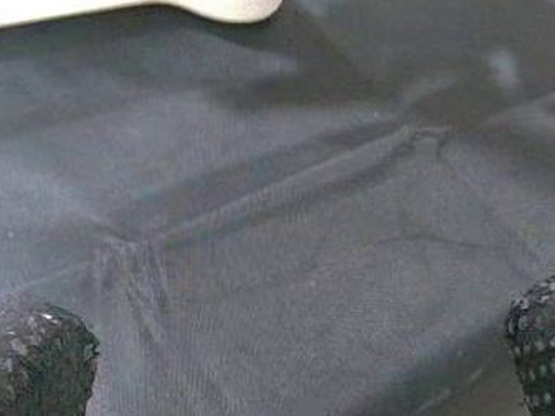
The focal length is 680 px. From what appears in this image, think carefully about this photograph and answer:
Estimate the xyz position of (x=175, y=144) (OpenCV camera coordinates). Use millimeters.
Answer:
(-32, -20, 214)

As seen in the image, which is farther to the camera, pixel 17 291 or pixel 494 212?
pixel 494 212

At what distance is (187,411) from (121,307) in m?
0.03

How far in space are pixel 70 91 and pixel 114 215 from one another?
5.0cm

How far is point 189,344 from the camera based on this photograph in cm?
16.9

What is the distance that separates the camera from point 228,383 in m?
0.17

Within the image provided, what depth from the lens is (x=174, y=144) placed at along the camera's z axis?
214 millimetres

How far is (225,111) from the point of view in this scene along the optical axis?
0.759ft

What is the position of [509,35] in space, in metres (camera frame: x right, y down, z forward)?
(0.111, -0.082, 0.334)

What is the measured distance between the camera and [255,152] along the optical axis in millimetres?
224

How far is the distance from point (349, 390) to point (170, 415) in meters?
0.05

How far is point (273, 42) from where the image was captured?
266 millimetres

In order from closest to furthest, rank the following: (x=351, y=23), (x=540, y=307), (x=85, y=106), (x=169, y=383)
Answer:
(x=540, y=307) → (x=169, y=383) → (x=85, y=106) → (x=351, y=23)

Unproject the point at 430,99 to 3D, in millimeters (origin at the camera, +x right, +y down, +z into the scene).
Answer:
(61, -43, 276)

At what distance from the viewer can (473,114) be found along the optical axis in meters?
0.28

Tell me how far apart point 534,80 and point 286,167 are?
0.15 m

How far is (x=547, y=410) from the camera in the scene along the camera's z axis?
0.285 feet

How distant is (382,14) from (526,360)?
0.24 meters

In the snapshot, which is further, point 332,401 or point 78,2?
point 78,2

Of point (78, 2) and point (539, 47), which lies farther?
point (539, 47)

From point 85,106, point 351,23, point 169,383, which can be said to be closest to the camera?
point 169,383

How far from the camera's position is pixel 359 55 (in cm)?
28.1
